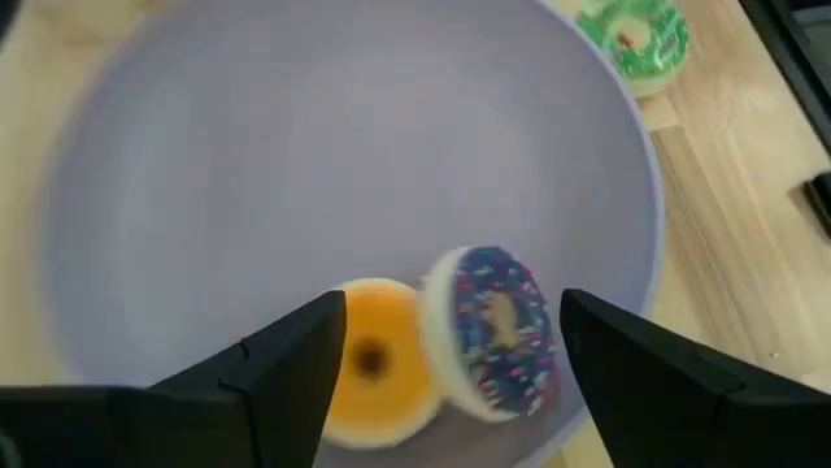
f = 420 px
<question>Please give the horizontal and the vertical move that line up the jaws with the lavender plate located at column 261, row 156.</question>
<answer>7.0 centimetres to the left and 3.0 centimetres up.</answer>
<question>How far is the lavender plate beyond where the jaws currently end, along the gripper axis?</question>
<answer>Approx. 6.5 centimetres.</answer>
